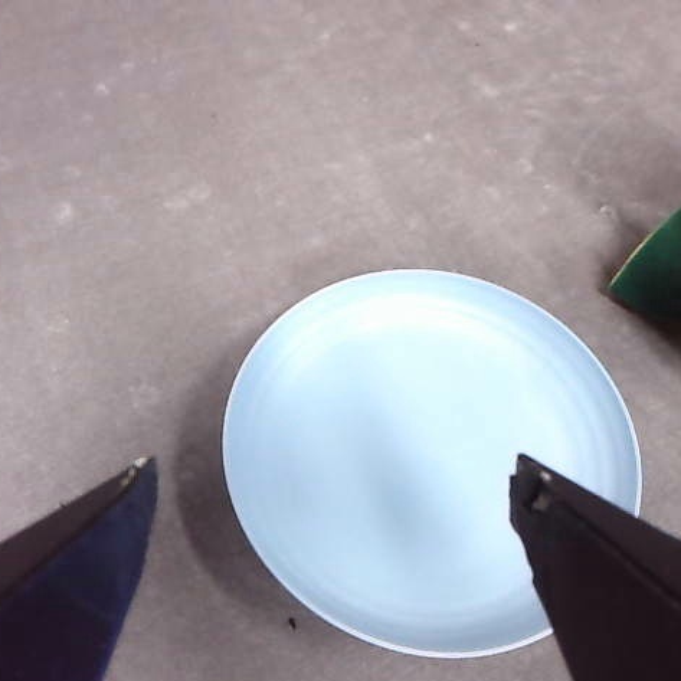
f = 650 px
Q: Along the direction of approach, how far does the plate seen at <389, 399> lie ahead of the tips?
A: Looks like 20.5cm.
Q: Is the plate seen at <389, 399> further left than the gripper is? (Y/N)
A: N
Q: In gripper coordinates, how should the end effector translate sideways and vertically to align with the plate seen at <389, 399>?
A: Move 2.9cm to the right and 7.8cm down.
